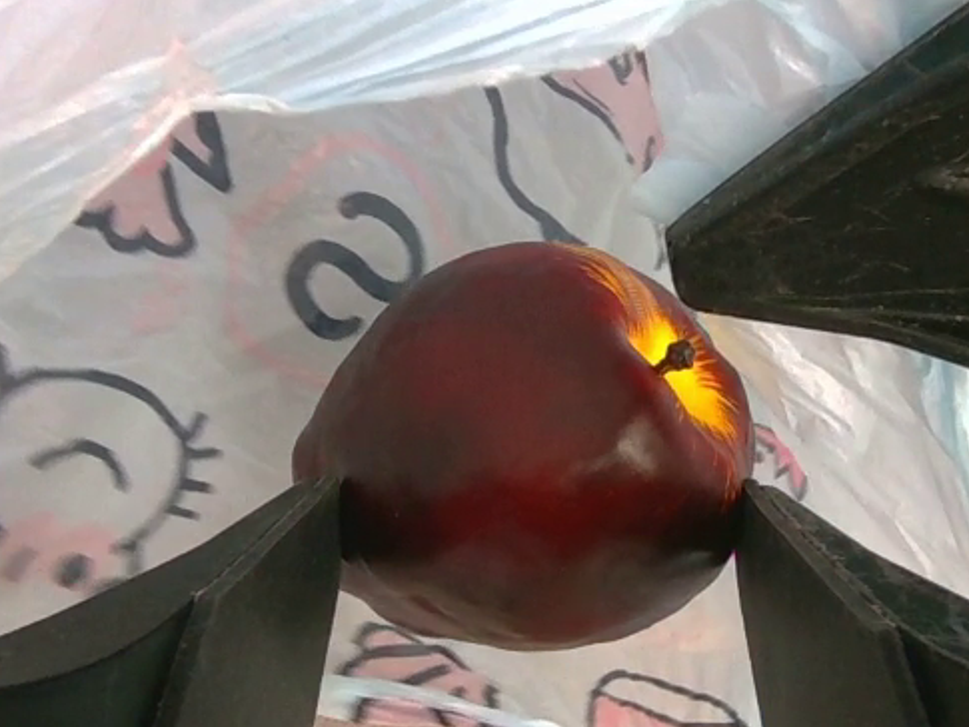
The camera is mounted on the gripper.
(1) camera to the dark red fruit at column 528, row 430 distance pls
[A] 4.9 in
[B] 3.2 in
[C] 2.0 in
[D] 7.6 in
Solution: [A] 4.9 in
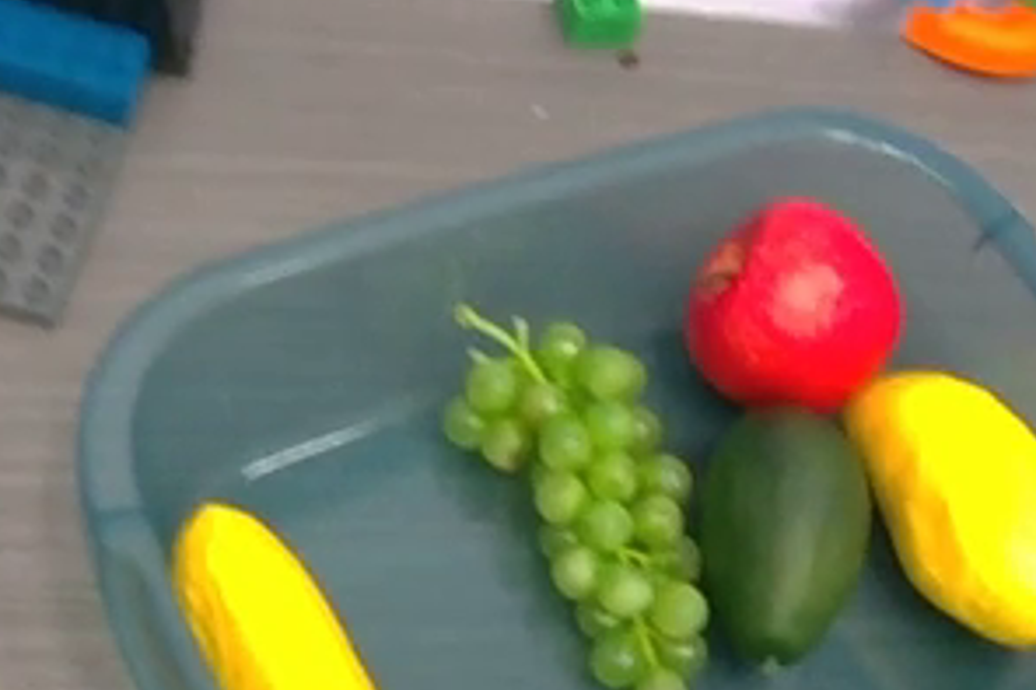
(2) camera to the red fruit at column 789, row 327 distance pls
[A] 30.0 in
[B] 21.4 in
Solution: [B] 21.4 in
